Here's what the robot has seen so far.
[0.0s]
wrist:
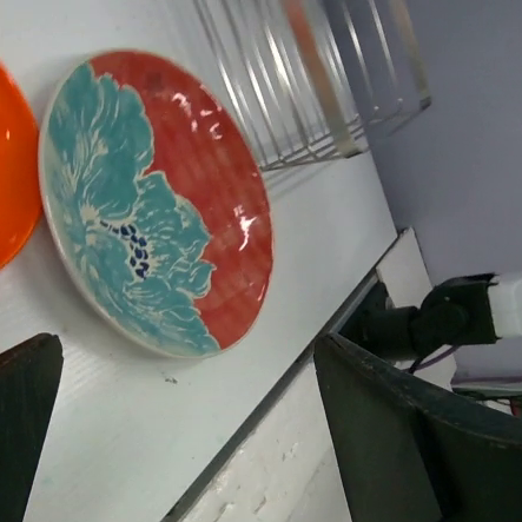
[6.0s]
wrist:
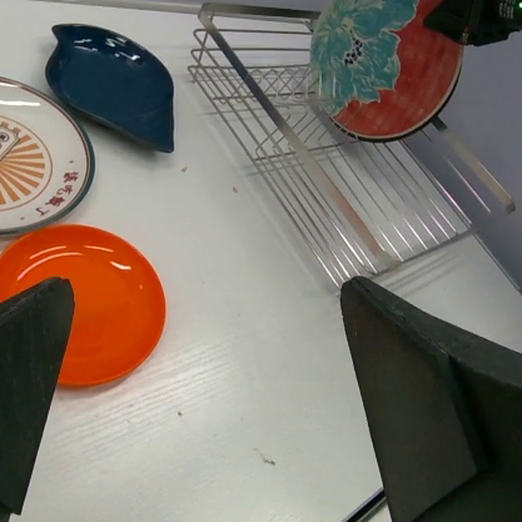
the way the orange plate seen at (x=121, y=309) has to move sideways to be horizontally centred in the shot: right.
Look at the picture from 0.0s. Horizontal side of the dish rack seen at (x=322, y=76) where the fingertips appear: left
